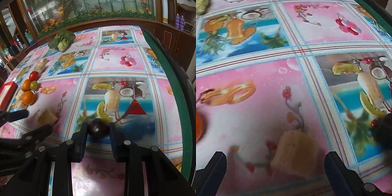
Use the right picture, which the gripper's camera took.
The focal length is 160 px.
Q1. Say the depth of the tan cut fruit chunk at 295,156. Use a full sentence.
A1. The camera sees the tan cut fruit chunk at 295,156 at a depth of 128 mm.

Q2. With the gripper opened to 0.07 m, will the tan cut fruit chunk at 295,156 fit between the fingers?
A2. Yep.

